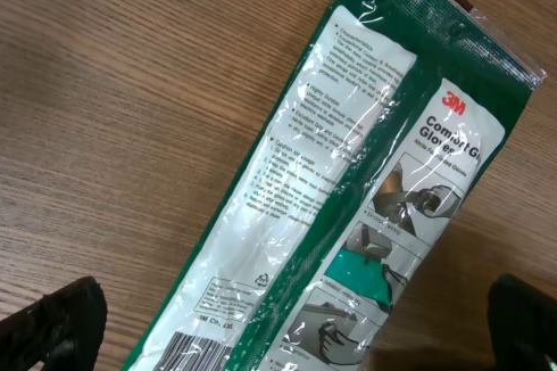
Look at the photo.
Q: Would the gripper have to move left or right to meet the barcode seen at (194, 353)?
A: Left, I think.
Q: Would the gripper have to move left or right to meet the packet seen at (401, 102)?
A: Right, I think.
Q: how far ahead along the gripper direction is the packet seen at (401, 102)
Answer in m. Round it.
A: 0.13 meters along the approach axis.
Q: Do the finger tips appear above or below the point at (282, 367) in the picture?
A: In the picture, the finger tips are above the point at (282, 367).
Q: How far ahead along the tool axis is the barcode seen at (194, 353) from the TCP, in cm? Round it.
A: 7 centimeters forward.
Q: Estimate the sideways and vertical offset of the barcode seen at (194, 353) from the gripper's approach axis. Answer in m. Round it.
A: You'd move 0.06 meters left and 0.11 meters down.
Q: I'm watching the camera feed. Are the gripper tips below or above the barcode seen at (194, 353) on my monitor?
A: In the photo, the gripper tips are above the barcode seen at (194, 353).
